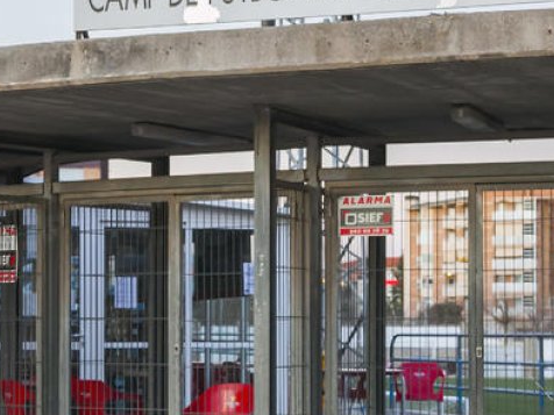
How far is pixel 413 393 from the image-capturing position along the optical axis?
10358mm

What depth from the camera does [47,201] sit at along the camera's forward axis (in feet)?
37.7

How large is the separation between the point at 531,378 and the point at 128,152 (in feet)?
12.0

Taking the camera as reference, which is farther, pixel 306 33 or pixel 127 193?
pixel 127 193

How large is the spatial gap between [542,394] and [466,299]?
0.83 meters

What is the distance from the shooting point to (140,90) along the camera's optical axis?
9125 mm

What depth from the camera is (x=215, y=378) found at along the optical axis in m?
10.9

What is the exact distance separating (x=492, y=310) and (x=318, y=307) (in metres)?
1.20

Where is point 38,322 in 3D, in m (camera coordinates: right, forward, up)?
(-1.81, 11.45, -0.88)

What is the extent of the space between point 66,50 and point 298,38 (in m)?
1.46

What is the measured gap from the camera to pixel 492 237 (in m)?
10.3

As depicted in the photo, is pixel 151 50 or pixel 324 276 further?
pixel 324 276

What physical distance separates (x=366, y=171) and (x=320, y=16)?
1.79 m

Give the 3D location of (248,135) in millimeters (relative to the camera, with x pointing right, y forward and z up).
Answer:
(-214, 11283, 539)

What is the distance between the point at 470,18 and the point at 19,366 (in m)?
5.17

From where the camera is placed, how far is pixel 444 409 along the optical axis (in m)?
10.2

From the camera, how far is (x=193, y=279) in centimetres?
1096

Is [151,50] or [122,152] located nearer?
[151,50]

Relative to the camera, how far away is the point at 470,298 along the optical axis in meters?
10.3

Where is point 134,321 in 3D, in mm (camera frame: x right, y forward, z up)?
(-1057, 11168, -846)

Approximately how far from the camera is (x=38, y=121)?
10562 mm
